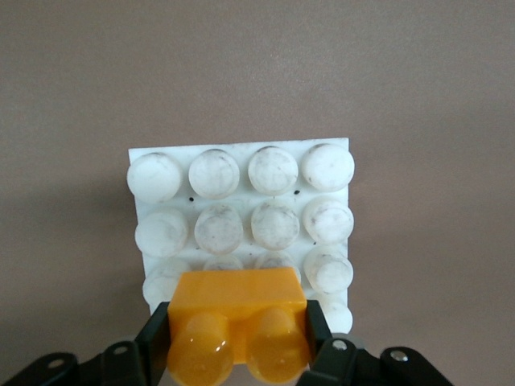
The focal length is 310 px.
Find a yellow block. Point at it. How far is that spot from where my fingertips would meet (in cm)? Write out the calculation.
Where the fingertips would meet: at (240, 314), depth ≈ 16.4 cm
Yellow block: at (239, 322), depth ≈ 13.4 cm
Forward = object depth - fingertip depth = 13.4 - 16.4 = -3.0 cm
Right of the fingertips ≈ 0.1 cm
Down from the fingertips ≈ -0.8 cm
Straight-line distance = √(forward² + right² + down²) = √((-3.0)² + 0.1² + (-0.8)²) = 3.1 cm
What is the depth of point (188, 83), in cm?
17.5
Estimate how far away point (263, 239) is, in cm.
17.7
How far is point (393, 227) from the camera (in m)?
0.20
